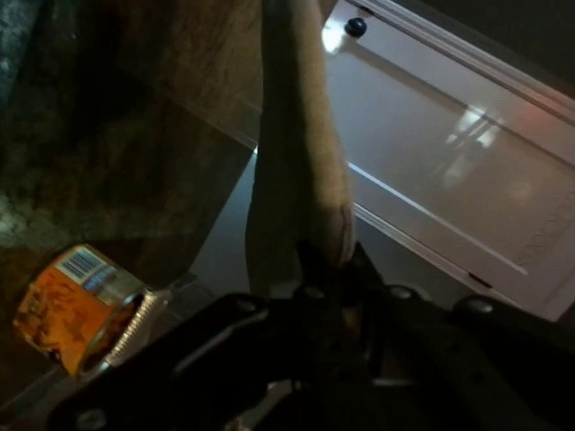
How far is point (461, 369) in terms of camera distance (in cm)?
9.3

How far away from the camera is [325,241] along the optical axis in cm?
15.9

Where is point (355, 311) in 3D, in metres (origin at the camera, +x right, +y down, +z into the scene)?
(0.020, 0.028, 0.144)

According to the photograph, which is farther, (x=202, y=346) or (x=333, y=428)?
(x=202, y=346)

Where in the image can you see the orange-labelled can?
(69,312)

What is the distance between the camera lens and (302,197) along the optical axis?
0.170 meters

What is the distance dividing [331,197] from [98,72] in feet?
0.555

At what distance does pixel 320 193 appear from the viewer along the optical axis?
16.2 centimetres

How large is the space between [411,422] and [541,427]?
20mm

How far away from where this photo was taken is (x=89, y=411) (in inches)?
3.21

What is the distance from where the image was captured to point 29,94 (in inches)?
9.49

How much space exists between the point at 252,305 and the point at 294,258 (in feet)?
0.209

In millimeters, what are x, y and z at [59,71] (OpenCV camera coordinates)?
(-117, -74, 238)

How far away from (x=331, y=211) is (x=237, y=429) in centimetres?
7.4

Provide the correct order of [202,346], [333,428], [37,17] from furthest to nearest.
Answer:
[37,17] > [202,346] > [333,428]

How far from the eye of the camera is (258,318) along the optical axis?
115 mm

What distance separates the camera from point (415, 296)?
0.131 m
